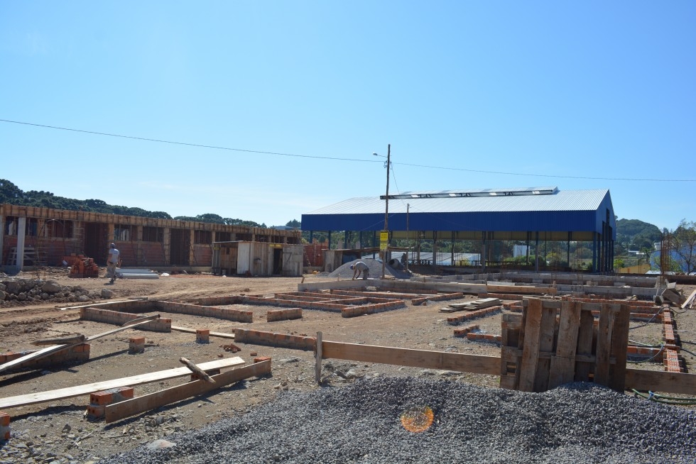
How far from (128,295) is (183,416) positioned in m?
13.9

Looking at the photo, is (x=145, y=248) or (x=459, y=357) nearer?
(x=459, y=357)

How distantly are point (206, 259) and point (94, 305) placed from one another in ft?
80.3

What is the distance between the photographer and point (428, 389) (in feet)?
18.2

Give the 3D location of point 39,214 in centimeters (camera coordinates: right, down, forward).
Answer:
(-1676, -95, 2872)

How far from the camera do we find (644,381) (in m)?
5.61

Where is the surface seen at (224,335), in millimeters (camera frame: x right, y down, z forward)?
(-2404, 2019, 10258)

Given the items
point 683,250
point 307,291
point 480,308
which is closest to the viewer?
point 480,308

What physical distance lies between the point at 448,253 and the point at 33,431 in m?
66.6

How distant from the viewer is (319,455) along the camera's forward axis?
4.54m

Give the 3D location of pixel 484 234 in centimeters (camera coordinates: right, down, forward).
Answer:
(1016, 19, 3950)

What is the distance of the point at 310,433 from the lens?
16.4ft

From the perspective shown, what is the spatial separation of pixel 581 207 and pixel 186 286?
85.3 feet

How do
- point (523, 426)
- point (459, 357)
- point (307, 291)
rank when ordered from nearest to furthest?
1. point (523, 426)
2. point (459, 357)
3. point (307, 291)

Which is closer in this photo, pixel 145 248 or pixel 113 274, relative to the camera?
pixel 113 274

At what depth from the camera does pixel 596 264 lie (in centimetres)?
4106

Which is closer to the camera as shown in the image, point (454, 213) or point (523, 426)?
point (523, 426)

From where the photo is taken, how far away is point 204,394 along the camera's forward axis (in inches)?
257

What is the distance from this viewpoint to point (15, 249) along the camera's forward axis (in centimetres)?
2822

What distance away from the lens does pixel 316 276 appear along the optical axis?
109ft

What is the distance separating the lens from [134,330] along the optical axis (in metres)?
11.1

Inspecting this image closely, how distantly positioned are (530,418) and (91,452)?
4.02m

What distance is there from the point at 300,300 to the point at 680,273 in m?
37.2
